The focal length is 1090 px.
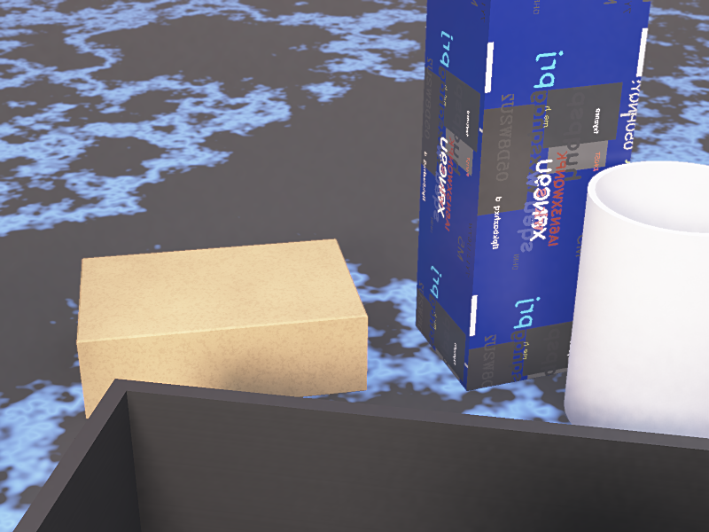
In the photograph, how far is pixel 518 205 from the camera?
0.505 m

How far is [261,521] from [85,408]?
5.23 inches

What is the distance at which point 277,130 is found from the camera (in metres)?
0.878

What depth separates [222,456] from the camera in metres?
0.415

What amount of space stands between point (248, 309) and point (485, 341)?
0.381 ft

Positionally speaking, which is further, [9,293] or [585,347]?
[9,293]

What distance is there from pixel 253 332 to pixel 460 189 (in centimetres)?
11.8

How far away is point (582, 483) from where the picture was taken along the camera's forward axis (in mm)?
393

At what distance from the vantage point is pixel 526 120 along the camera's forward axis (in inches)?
19.16

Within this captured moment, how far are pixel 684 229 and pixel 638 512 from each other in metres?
0.176

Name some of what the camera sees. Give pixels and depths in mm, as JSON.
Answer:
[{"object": "box", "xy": [223, 321], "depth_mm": 518}]

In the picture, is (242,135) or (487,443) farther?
(242,135)

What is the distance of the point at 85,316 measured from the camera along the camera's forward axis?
0.521 metres

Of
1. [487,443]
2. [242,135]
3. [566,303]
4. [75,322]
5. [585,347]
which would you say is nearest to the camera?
[487,443]

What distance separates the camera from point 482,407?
0.532 m

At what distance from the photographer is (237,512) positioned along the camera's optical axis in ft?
1.399

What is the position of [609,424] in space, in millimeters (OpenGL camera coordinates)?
(115, -72, -496)

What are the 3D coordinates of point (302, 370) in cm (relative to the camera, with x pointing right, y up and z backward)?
(-2.5, -5.1, -53.1)
